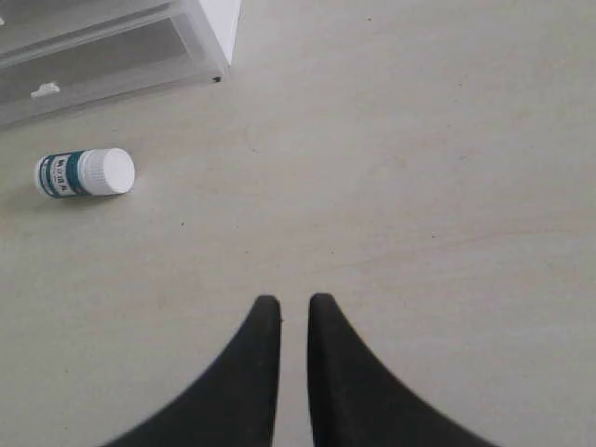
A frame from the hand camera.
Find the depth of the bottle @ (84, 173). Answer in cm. 35.4
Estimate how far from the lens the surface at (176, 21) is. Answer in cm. 40.5
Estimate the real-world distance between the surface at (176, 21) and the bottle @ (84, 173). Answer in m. 0.157
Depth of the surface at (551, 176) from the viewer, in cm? 27.0
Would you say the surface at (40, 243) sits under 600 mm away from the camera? yes
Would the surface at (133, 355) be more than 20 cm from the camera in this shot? yes
